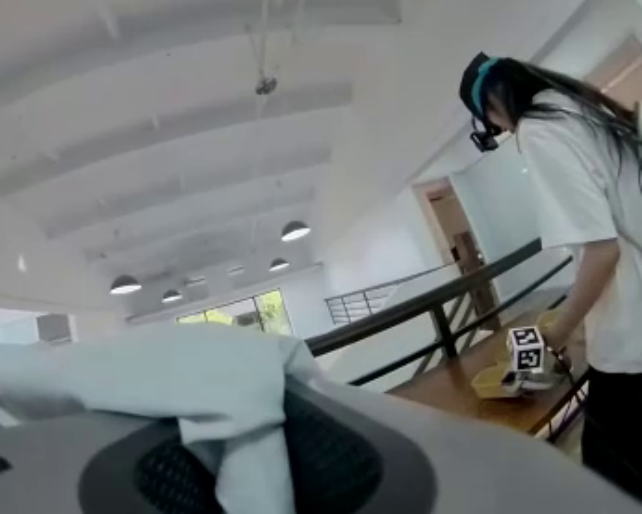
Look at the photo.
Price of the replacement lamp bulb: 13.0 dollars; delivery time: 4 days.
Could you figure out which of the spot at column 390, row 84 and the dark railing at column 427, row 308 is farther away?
the spot at column 390, row 84

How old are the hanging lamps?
I can't tell how old the lamps are from the photo.

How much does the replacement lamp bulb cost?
The replacement lamp bulb costs 13.0 dollars.

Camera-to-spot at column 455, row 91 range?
2.51m

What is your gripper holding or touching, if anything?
A pale, light grey-blue piece of soft material is draped against the gripper, though I can't tell whether it is gripped.

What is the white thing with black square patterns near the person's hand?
It is a cube with black-and-white markers printed on its faces.

